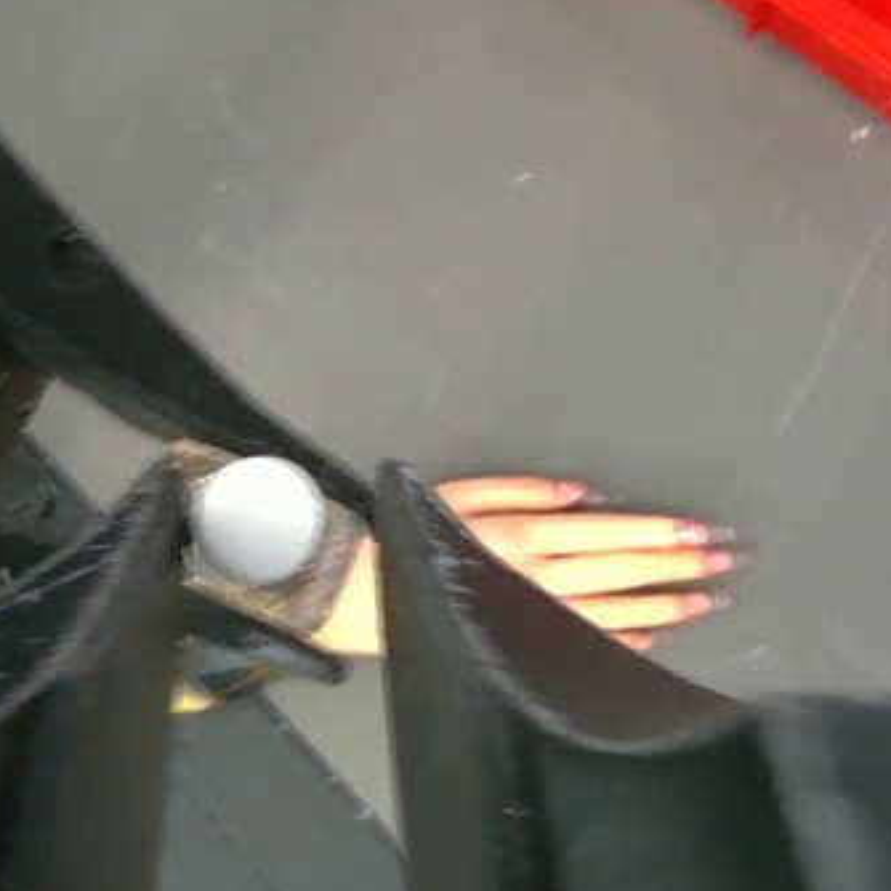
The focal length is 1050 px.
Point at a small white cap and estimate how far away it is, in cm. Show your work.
Location: (261, 514)
Edge pixels: (259, 458), (259, 583)
Size in pixels = 583 - 458 = 125 px
Actual size ≈ 1.8 cm
Distance from the camera = focal length · actual size / size in pixels = 1050 · 1.8 / 125 = 15.1 cm
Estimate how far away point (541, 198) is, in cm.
53.5
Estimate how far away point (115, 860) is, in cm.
8.0
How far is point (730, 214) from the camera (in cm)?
50.8
